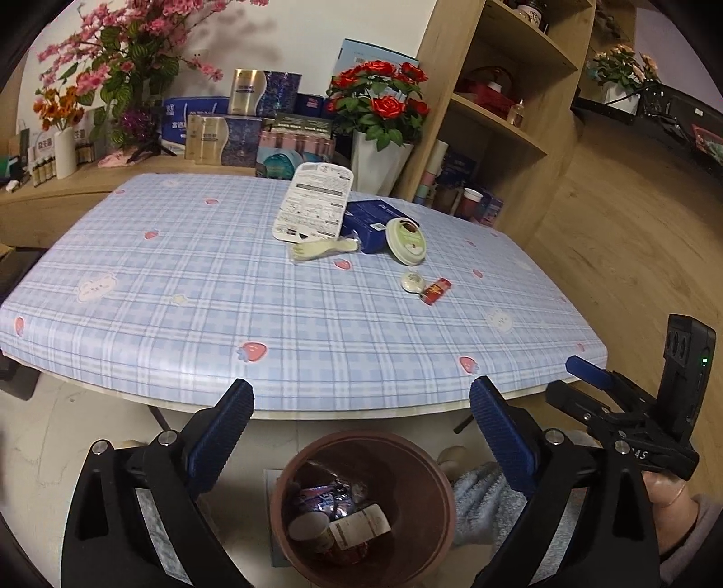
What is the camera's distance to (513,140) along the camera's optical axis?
2.669 feet

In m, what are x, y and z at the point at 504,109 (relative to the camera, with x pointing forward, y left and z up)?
(0.716, -0.513, 0.678)

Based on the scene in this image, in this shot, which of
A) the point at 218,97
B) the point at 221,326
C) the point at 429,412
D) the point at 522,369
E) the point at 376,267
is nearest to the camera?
the point at 221,326

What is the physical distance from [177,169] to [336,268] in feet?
2.241

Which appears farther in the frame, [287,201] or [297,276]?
[287,201]

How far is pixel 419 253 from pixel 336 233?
0.146 metres

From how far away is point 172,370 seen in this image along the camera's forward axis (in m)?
0.218

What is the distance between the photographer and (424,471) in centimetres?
37.1

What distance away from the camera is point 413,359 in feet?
1.026

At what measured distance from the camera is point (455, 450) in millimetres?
697

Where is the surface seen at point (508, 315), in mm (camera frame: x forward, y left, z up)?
(454, -271, -27)

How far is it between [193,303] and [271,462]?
500 mm

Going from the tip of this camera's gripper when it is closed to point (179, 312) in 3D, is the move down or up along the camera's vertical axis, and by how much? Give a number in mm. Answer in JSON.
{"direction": "up", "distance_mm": 22}

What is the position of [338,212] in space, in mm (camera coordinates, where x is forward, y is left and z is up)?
(457, 36, 149)

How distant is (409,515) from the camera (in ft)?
1.289

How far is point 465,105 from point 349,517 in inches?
39.66

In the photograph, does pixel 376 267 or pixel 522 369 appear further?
pixel 376 267

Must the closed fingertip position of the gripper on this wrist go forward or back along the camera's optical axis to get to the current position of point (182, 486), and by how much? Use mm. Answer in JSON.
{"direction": "back", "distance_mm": 84}

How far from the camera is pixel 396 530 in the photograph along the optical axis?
0.402 metres

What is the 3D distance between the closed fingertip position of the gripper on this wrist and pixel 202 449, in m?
0.081

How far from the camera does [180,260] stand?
32.5 cm

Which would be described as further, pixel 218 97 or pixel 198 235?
pixel 218 97

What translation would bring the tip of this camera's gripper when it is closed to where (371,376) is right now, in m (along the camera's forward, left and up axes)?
(0.151, -0.012, -0.044)

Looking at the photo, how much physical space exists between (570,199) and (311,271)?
91.6 cm

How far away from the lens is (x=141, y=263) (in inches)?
11.68

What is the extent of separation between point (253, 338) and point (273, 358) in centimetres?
3.3

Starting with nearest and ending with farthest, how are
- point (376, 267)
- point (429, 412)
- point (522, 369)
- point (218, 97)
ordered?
point (429, 412) → point (522, 369) → point (376, 267) → point (218, 97)
